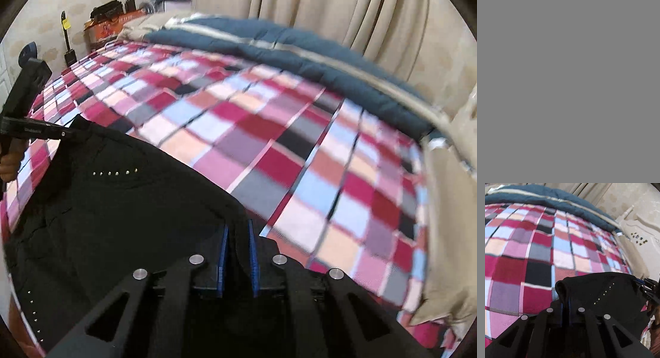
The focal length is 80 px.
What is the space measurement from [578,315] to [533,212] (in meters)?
0.427

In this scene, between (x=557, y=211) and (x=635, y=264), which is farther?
(x=635, y=264)

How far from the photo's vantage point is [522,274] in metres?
0.147

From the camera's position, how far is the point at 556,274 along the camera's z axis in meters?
0.193

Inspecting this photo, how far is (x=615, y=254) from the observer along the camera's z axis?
50.9cm

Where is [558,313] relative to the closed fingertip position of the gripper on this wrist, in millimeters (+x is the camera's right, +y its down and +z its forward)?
(-2, 4, -55)

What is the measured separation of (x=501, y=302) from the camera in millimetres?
98

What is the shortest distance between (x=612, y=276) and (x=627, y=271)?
373 millimetres

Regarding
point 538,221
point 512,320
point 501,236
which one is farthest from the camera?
point 538,221

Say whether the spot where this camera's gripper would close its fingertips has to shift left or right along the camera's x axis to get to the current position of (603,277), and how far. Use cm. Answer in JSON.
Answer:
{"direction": "right", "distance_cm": 9.4}

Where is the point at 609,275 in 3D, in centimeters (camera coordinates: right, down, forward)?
(10.9, 1.3, 22.7)

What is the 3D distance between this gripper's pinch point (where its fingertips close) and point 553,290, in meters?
0.050

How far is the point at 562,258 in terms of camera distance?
23.0 cm

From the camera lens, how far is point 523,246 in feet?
0.589

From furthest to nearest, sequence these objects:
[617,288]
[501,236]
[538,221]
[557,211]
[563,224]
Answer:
[557,211] → [563,224] → [538,221] → [617,288] → [501,236]

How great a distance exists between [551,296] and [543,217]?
1.100 feet

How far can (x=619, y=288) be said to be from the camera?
0.231m

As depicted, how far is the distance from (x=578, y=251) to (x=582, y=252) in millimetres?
15

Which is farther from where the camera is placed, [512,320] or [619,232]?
[619,232]

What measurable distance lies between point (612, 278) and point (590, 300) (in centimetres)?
11.3

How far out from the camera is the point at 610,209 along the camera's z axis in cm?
103.7

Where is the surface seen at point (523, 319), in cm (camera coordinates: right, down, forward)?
(-4.4, 4.5, 5.6)

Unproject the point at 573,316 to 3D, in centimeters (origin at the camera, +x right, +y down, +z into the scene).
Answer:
(0.2, 4.4, 7.0)

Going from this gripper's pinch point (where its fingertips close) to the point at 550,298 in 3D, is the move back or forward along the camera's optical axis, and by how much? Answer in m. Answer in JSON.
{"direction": "forward", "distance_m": 0.026}

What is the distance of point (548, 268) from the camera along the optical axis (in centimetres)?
18.8

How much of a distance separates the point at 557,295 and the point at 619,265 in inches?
17.31

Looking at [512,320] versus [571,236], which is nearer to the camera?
[512,320]
